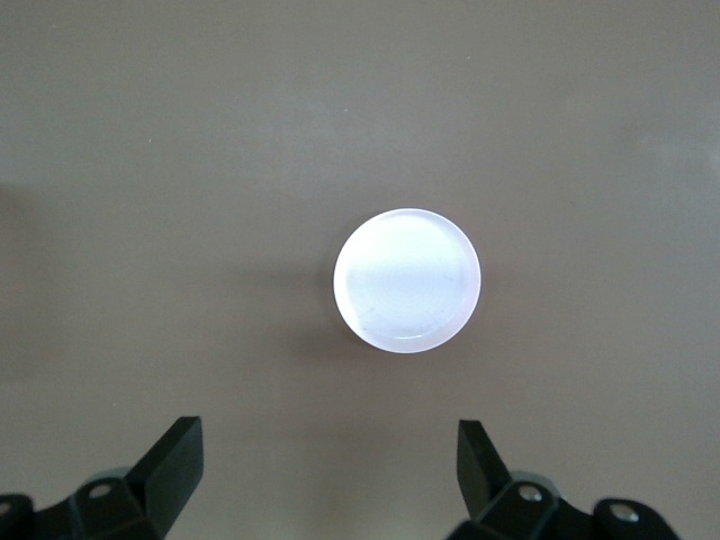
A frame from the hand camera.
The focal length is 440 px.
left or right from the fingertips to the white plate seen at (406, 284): Right
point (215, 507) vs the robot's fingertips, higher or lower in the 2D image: Lower
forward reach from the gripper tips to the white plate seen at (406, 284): 39.6 centimeters
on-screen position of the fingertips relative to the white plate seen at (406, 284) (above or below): Below
